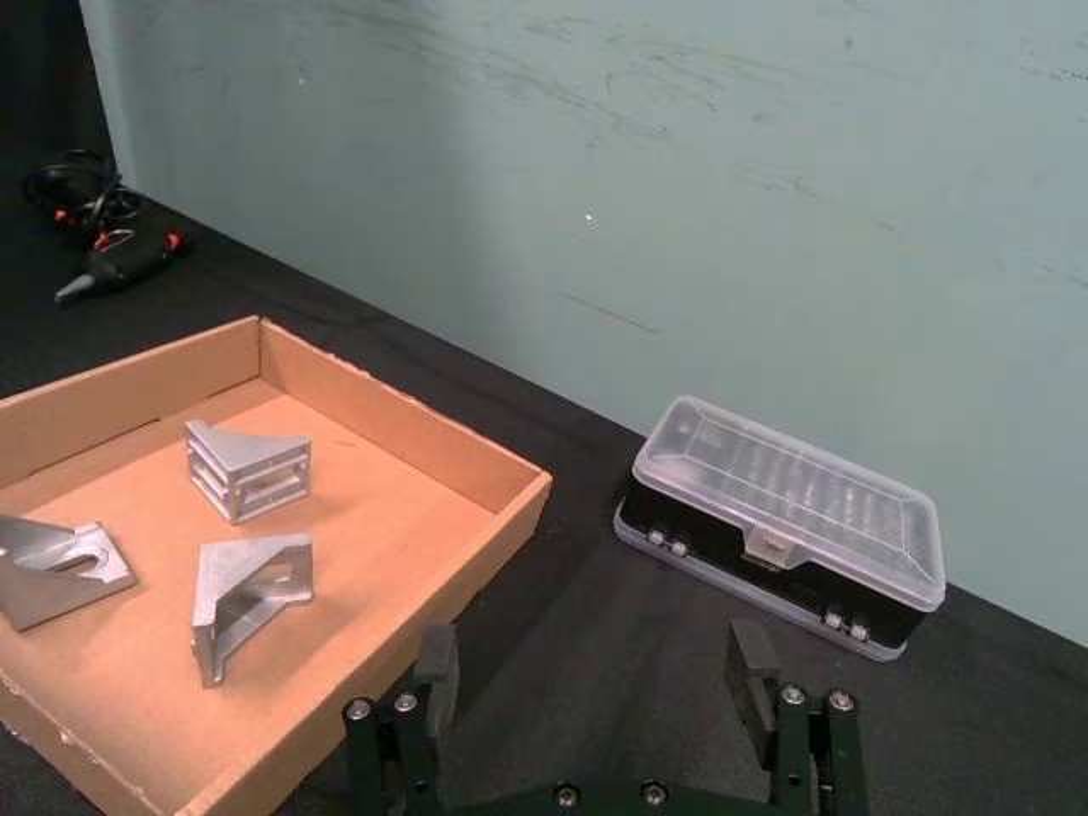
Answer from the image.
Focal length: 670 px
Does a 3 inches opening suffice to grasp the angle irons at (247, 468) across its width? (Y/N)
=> Y
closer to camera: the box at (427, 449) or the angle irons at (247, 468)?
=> That would be the angle irons.
